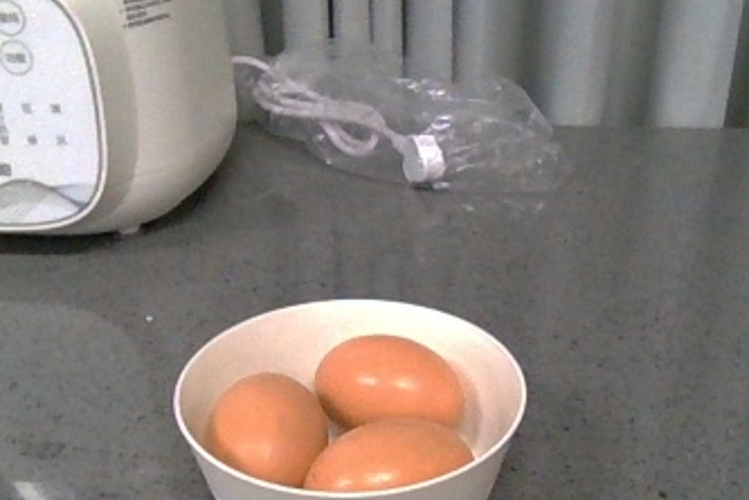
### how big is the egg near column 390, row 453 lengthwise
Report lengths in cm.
4.9 centimetres

